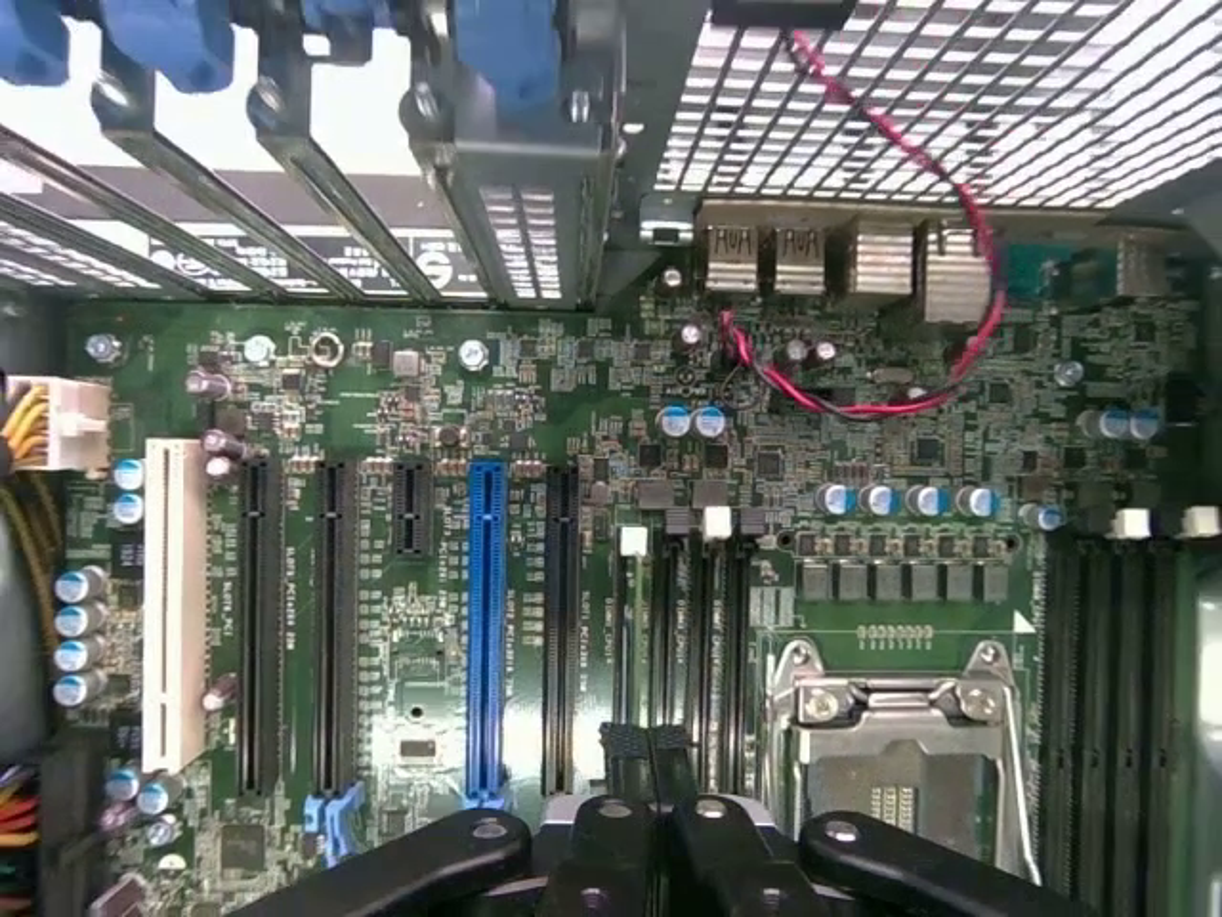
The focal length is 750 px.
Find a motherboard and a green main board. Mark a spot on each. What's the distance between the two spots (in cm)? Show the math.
Motherboard: pixel (478, 539), depth ≈ 20.3 cm
Green main board: pixel (575, 386), depth ≈ 21.2 cm
Difference in the image plane ≈ 4.9 cm
Depth difference = 21.2 − 20.3 = 0.9 cm
Straight-line distance = √(difference in the image plane² + depth difference²) = √(4.9² + 0.9²) = 5.0 cm
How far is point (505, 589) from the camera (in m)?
0.21
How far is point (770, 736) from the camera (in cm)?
21.3
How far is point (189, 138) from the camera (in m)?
0.10
